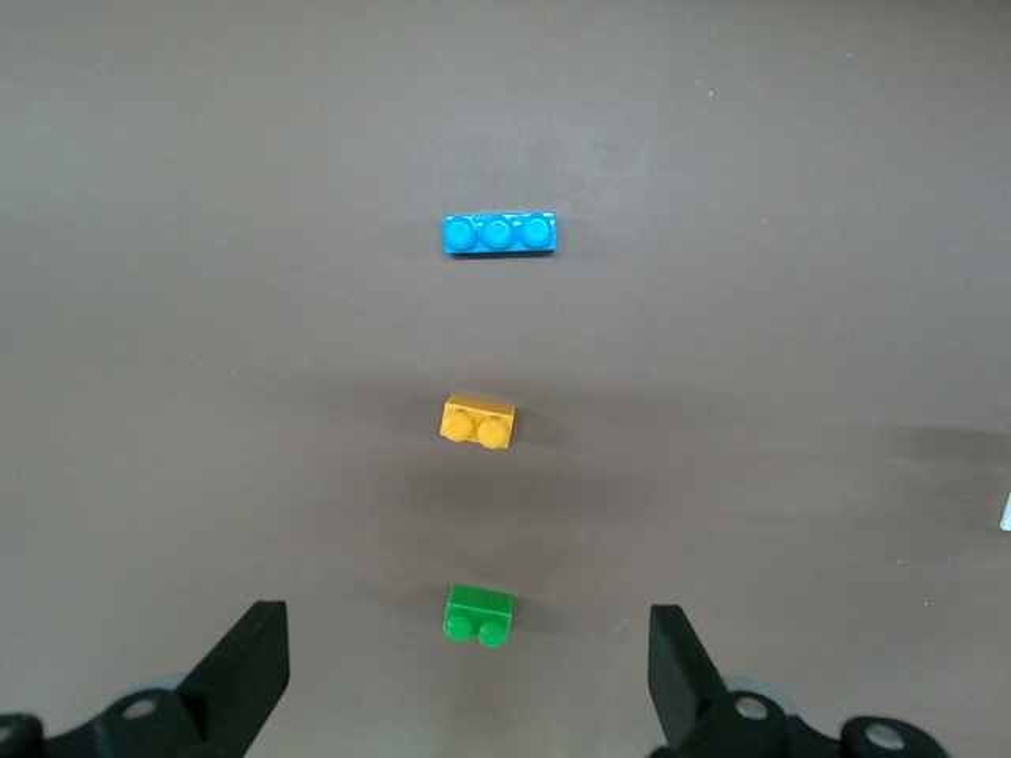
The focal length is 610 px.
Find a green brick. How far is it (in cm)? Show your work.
Location: (479, 611)
Edges: (446, 610), (509, 623)
Span in pixels = sqrt((509 - 446)^2 + (623 - 610)^2) = 64 px
True span ≈ 6.2 cm
Depth = focal length * true span / span in pixels = 610 * 6.2 / 64 = 59.1 cm
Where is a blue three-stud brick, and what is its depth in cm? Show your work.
Location: (479, 232)
Edges: (443, 233), (555, 233)
Span in pixels = 555 - 443 = 112 px
True span ≈ 9.2 cm
Depth = focal length * true span / span in pixels = 610 * 9.2 / 112 = 50.1 cm
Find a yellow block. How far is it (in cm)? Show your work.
Location: (471, 419)
Edges: (443, 415), (511, 429)
Span in pixels = sqrt((511 - 443)^2 + (429 - 415)^2) = 69 px
True span ≈ 6.1 cm
Depth = focal length * true span / span in pixels = 610 * 6.1 / 69 = 53.9 cm
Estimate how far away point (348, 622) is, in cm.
63.1
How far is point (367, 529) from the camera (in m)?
0.609
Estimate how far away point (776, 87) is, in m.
0.515
